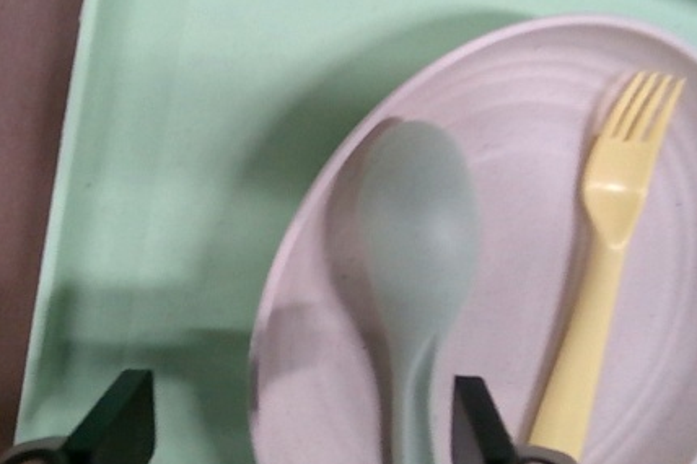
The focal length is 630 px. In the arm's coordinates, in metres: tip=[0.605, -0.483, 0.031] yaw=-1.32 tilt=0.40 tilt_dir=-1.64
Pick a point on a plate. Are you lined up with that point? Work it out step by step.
Plate: pixel (523, 95)
Going straight down, the gripper lands at: (280, 385)
Gap right in the image ≈ 0.080 m
Gap up in the image ≈ 0.080 m
Image right, in the arm's axes = (cos(yaw), sin(yaw)) = (cos(-1.32), sin(-1.32)) = (0.248, -0.969)
Image up, in the arm's axes = (-sin(yaw), cos(yaw)) = (0.969, 0.248)
Move = gap right × image right + gap up × image up = 0.080 × (0.248, -0.969) + 0.080 × (0.969, 0.248) = (0.097, -0.058) m
Target = tip + move = (0.605, -0.483) + (0.097, -0.058) = (0.702, -0.541) m
Length of the move = √(0.097² + (-0.058)²) = 0.113 m
Lined up (within 0.02 m)? 0.113 ≥ 0.02, so no
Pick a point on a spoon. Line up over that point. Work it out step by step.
Spoon: pixel (419, 215)
Going straight down, the gripper lands at: (280, 385)
Gap right in the image ≈ 0.040 m
Gap up in the image ≈ 0.048 m
Image right, in the arm's axes = (cos(yaw), sin(yaw)) = (cos(-1.32), sin(-1.32)) = (0.248, -0.969)
Image up, in the arm's axes = (-sin(yaw), cos(yaw)) = (0.969, 0.248)
Move = gap right × image right + gap up × image up = 0.040 × (0.248, -0.969) + 0.048 × (0.969, 0.248) = (0.056, -0.027) m
Target = tip + move = (0.605, -0.483) + (0.056, -0.027) = (0.661, -0.510) m
Length of the move = √(0.056² + (-0.027)²) = 0.062 m
Lined up already (within 0.02 m)? 0.062 ≥ 0.02, so no
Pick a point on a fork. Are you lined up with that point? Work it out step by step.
Fork: pixel (621, 163)
Going straight down, the gripper lands at: (280, 385)
Gap right in the image ≈ 0.118 m
Gap up in the image ≈ 0.055 m
Image right, in the arm's axes = (cos(yaw), sin(yaw)) = (cos(-1.32), sin(-1.32)) = (0.248, -0.969)
Image up, in the arm's axes = (-sin(yaw), cos(yaw)) = (0.969, 0.248)
Move = gap right × image right + gap up × image up = 0.118 × (0.248, -0.969) + 0.055 × (0.969, 0.248) = (0.083, -0.101) m
Target = tip + move = (0.605, -0.483) + (0.083, -0.101) = (0.688, -0.584) m
Length of the move = √(0.083² + (-0.101)²) = 0.131 m
Lined up (within 0.02 m)? 0.131 ≥ 0.02, so no
